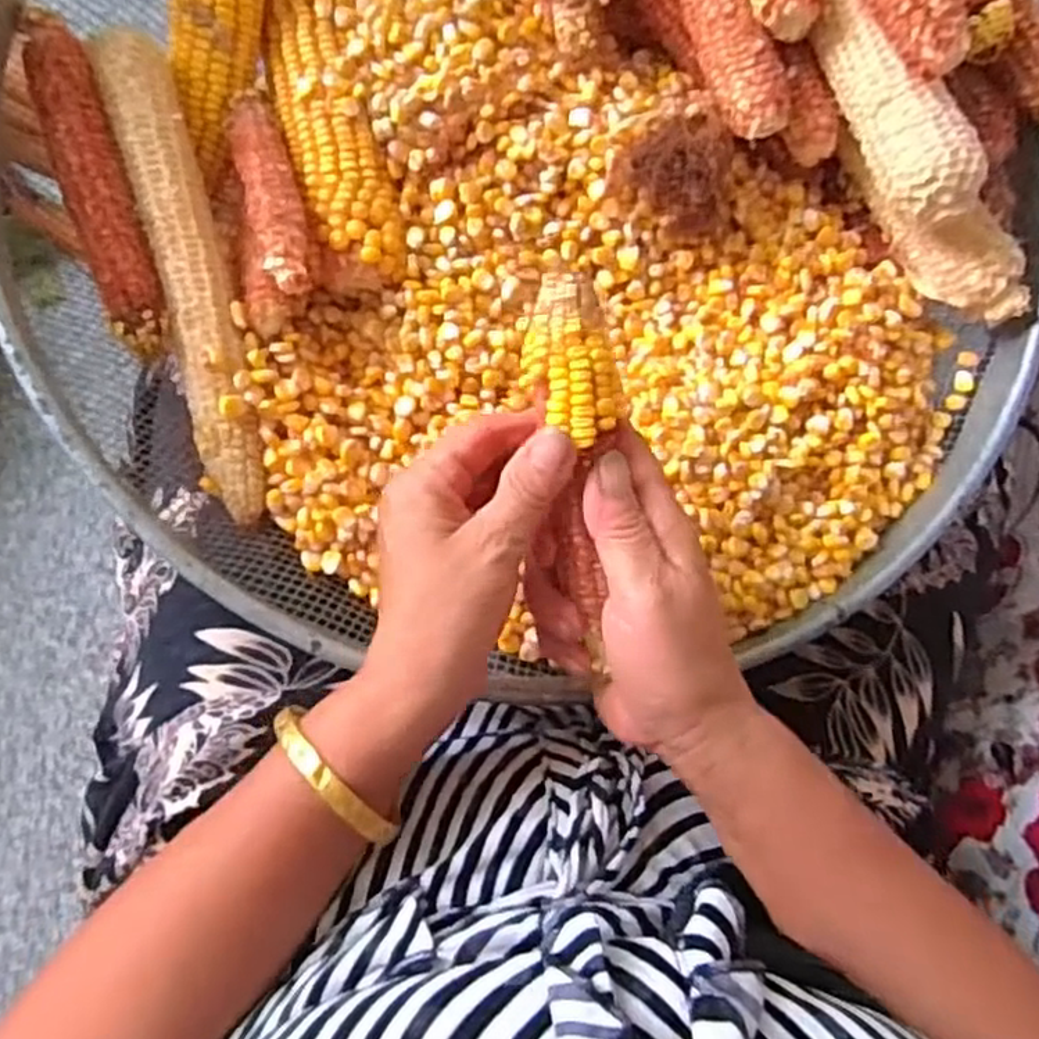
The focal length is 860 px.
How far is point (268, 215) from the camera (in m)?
0.390
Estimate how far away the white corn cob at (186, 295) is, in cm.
39.5
